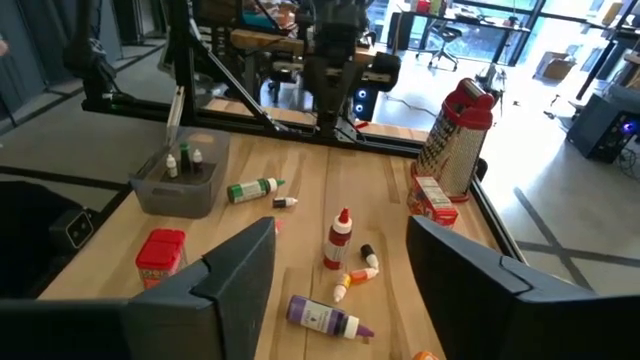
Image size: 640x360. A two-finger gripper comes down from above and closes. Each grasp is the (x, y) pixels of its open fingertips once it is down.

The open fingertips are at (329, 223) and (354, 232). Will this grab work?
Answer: Yes

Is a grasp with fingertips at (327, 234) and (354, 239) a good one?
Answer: No

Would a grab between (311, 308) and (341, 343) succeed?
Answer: No

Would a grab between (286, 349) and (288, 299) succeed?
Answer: No

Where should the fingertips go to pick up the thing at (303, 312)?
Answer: [[321, 300], [324, 350]]

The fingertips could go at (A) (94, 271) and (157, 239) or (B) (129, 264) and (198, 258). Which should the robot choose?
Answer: B

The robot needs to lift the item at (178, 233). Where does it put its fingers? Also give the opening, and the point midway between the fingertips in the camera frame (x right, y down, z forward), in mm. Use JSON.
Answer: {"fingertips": [[131, 259], [197, 264]], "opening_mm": 88, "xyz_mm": [-210, 117, 443]}

